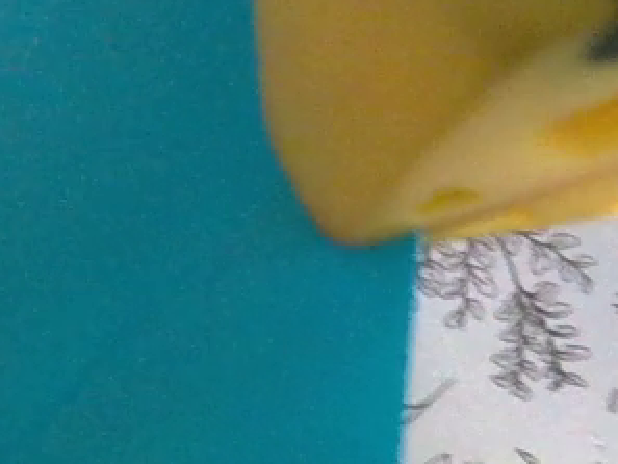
Input: Answer this for the image: pixel x=567, y=286 closer to the camera than pixel x=398, y=98?
Options: Yes | No
Output: No
Input: Would you say pixel x=119, y=331 sits under 20 centimeters away from the camera?
Options: Yes | No
Output: Yes
Input: how far past pixel x=596, y=204 is pixel x=579, y=296, depth-wise
Options: 7 centimeters | 4 centimeters
Output: 7 centimeters
Input: Find the depth of pixel x=471, y=462.
Options: 13 centimeters | 8 centimeters
Output: 13 centimeters
Input: What depth would a depth sensor at the camera report for pixel x=429, y=406?
Options: 13 centimeters | 25 centimeters
Output: 13 centimeters
